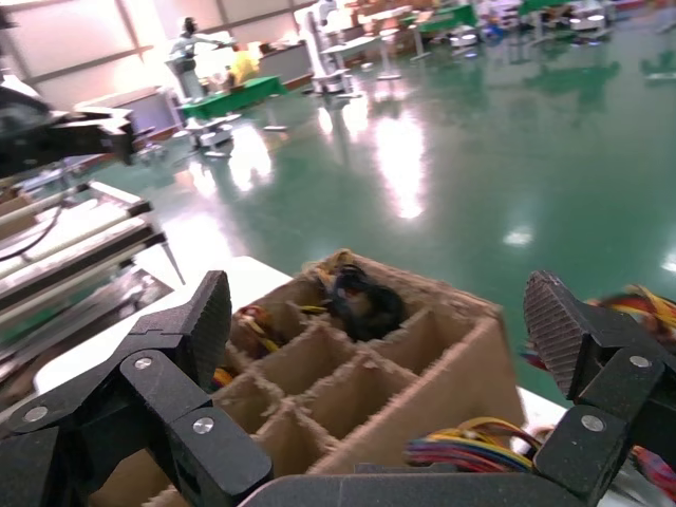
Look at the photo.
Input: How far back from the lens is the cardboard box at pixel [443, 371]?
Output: 15.2 in
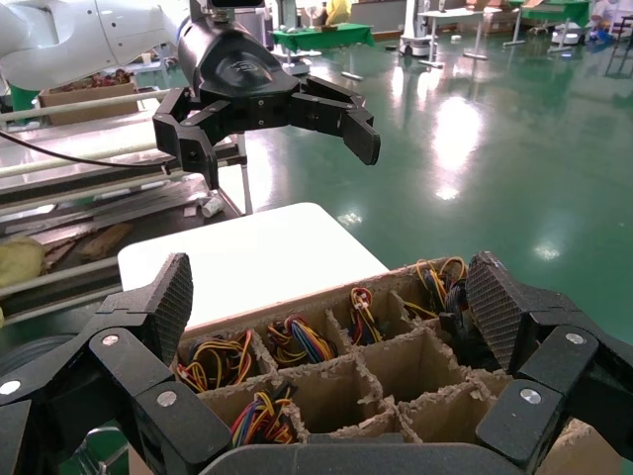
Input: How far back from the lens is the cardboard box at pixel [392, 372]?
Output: 19.9 in
